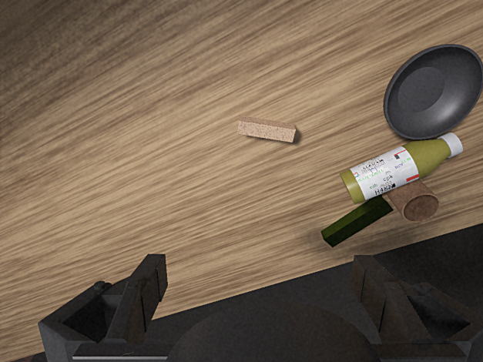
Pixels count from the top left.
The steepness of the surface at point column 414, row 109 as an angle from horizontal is 3°.
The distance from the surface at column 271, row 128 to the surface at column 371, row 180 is 14.9 cm.
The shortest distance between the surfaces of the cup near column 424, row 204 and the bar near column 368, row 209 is 0.5 cm.
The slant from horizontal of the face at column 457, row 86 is 32°.
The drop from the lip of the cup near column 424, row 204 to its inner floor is 4.6 cm.
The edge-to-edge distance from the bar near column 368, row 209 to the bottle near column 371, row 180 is 2.6 cm.
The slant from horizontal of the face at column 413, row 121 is 31°.
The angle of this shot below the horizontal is 59°.
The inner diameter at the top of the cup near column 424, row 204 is 4.5 cm.
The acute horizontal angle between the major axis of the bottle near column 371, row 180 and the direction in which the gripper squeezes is 31°.
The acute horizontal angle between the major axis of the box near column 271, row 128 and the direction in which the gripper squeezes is 8°.
